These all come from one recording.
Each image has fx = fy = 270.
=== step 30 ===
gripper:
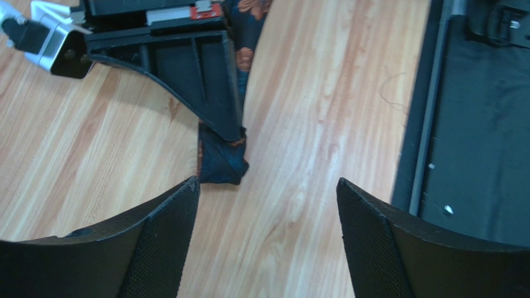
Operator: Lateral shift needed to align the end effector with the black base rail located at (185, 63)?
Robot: left by 62mm
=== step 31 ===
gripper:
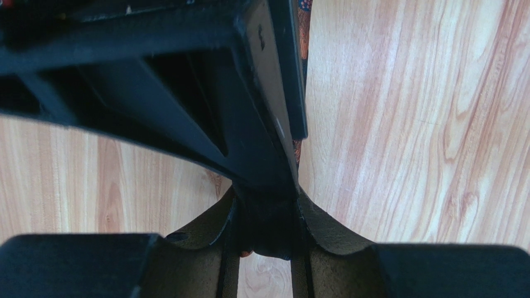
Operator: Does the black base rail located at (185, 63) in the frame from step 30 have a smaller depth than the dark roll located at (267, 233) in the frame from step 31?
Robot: no
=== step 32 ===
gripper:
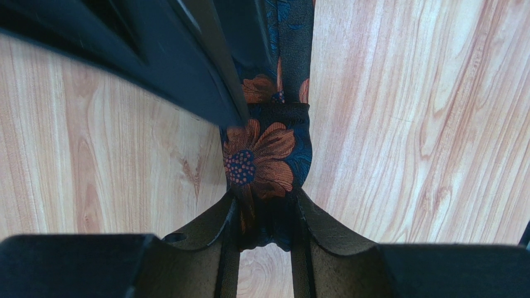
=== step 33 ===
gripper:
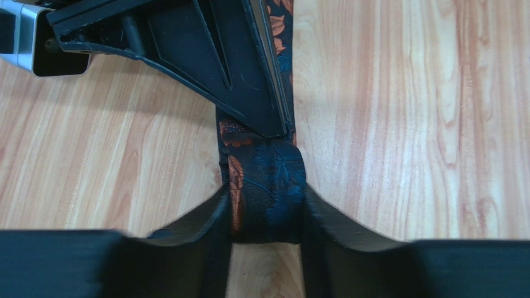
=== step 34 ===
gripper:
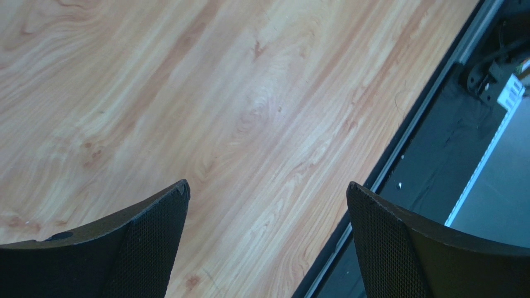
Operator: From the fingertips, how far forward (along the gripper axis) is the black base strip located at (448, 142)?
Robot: 169mm
